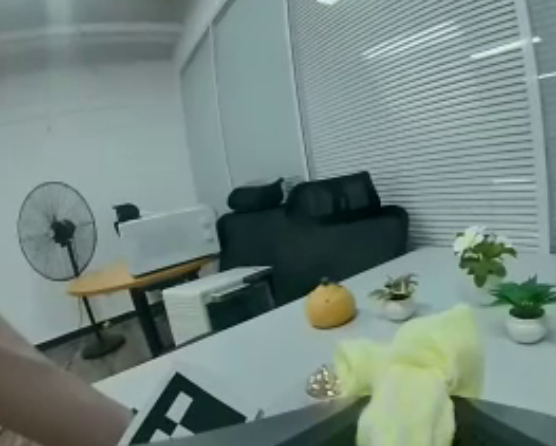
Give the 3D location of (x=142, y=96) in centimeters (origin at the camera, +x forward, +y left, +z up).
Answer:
(346.5, 148.8, 131.0)

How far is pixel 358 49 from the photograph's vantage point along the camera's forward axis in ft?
3.786

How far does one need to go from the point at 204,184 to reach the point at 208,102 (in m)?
0.813

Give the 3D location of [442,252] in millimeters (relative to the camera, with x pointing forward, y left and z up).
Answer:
(871, -489, -89)

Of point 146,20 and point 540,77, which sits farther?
point 146,20

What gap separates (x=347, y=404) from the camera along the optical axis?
9.5 cm

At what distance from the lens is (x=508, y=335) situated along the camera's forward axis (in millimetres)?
371

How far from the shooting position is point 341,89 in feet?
4.213

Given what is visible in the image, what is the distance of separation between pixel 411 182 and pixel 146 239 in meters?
1.263

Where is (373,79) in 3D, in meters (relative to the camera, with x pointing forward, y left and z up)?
(1.113, -0.323, 0.546)

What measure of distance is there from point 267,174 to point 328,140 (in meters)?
0.671

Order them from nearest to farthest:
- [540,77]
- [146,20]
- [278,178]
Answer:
[540,77] < [278,178] < [146,20]

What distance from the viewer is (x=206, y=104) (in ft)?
9.322

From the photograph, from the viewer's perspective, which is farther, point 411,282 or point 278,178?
point 278,178

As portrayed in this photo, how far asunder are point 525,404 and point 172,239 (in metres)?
1.657

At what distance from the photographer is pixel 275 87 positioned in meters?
1.751

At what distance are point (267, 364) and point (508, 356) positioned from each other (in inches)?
14.71

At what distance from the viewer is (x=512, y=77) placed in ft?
2.136

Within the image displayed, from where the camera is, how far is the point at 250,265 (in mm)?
1529

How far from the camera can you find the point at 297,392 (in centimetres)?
41.4

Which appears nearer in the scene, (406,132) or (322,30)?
(406,132)

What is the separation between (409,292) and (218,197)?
2556mm

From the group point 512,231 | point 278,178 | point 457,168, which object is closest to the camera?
point 512,231
